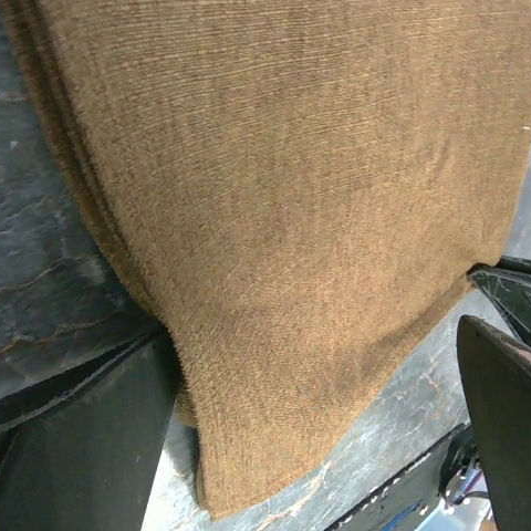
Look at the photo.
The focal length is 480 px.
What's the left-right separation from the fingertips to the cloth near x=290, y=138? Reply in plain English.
0.008 metres left to line up with the cloth near x=290, y=138.
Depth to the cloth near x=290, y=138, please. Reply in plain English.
About 0.152 metres.
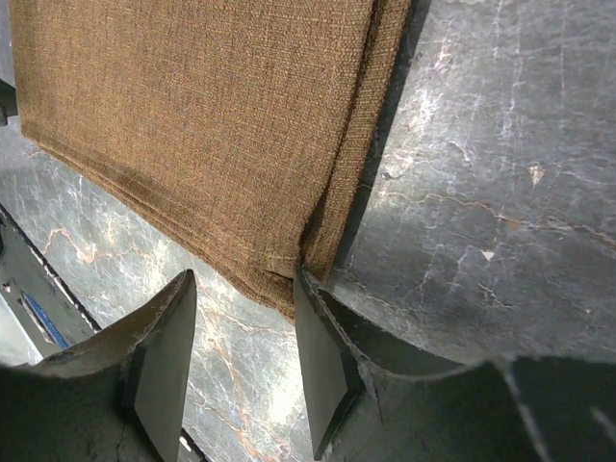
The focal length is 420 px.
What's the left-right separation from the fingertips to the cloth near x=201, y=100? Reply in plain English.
0.018 metres left to line up with the cloth near x=201, y=100.
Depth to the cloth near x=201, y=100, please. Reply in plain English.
About 0.169 metres.
